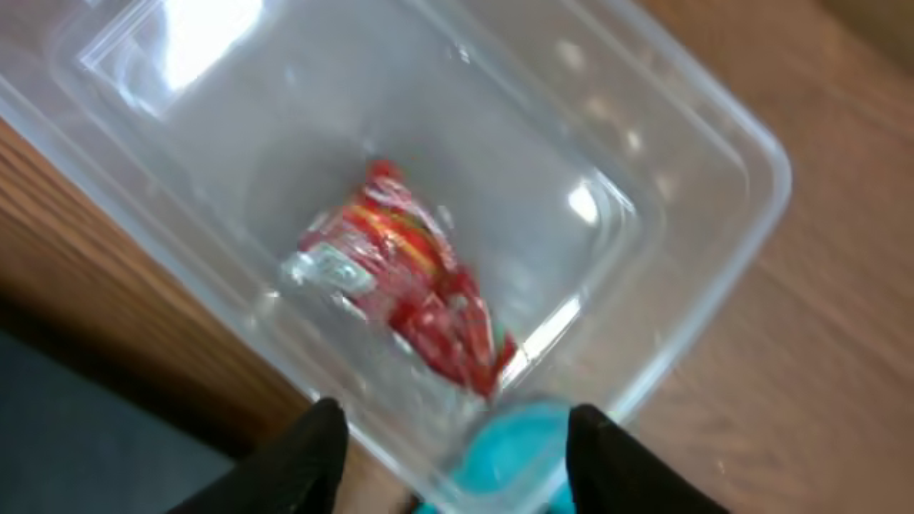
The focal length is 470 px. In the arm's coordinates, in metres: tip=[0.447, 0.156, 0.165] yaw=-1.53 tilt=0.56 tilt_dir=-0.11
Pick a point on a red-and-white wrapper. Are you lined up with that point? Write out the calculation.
Red-and-white wrapper: at (407, 286)
Spot straight below the gripper: (430, 353)
Offset right in the image ≈ -0.012 m
Offset up in the image ≈ 0.033 m
Image right, in the arm's axes = (cos(yaw), sin(yaw)) = (cos(-1.53), sin(-1.53)) = (0.041, -0.999)
Image up, in the arm's axes = (-sin(yaw), cos(yaw)) = (0.999, 0.041)
Move = offset right * image right + offset up * image up = -0.012 * (0.041, -0.999) + 0.033 * (0.999, 0.041) = (0.032, 0.013) m
New position = tip + move = (0.447, 0.156) + (0.032, 0.013) = (0.479, 0.169) m
Distance to move = sqrt(0.032^2 + 0.013^2) = 0.035 m
Lined up (within 0.02 m)? 0.035 >= 0.02, so no
